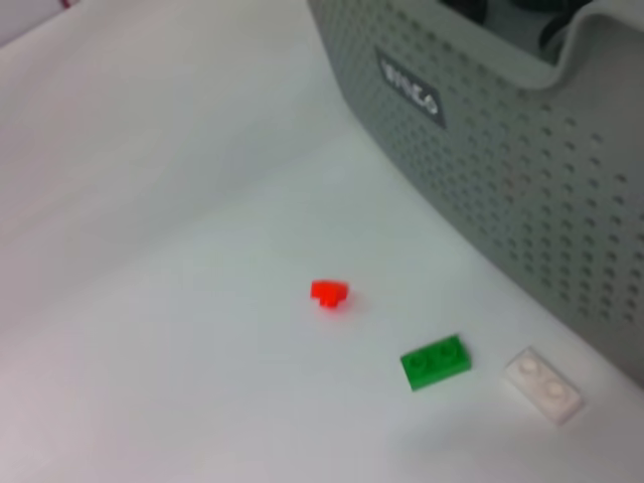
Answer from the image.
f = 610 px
Question: Which one is closer to the lens, the red block at (329,292) or the spot at (344,189), in this image?
Answer: The red block at (329,292).

Question: Which is closer to where the photo was taken from, the spot at (235,254) or the spot at (288,357)?
Answer: The spot at (288,357).

Question: How far from the camera would you say the spot at (31,219) is?
Answer: 475 mm.

